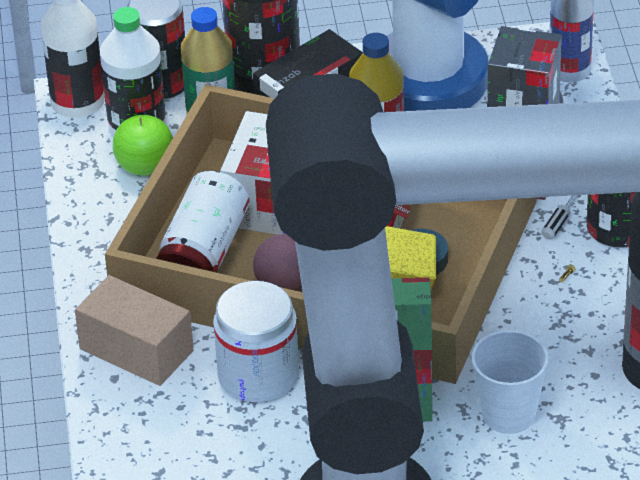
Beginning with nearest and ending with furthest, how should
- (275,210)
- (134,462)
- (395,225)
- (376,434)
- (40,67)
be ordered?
(275,210), (376,434), (134,462), (395,225), (40,67)

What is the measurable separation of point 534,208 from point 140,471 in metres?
0.580

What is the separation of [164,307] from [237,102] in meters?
0.337

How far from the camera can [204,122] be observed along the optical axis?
3323mm

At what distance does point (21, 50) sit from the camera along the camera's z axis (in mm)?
4750

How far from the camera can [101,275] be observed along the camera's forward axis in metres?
3.209

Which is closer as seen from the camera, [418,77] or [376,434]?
[376,434]

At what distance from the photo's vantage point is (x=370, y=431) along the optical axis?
2761mm

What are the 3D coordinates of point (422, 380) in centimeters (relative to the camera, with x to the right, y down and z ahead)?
(10.6, 14.6, 298.7)

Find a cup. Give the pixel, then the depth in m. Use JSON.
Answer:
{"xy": [509, 379], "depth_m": 3.038}

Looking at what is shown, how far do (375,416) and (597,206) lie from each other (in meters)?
0.545

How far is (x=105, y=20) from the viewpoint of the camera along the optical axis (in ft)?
16.245

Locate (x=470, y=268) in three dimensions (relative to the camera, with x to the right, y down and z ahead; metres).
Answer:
(0.167, 0.032, 3.194)

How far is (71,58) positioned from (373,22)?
64.29 inches

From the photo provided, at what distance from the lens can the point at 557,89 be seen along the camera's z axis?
3231 millimetres

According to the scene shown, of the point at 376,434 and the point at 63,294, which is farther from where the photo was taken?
the point at 63,294

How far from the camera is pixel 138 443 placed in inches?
118.96

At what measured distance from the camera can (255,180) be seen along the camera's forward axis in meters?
3.194

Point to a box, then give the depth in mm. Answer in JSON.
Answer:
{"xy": [134, 330], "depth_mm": 3056}
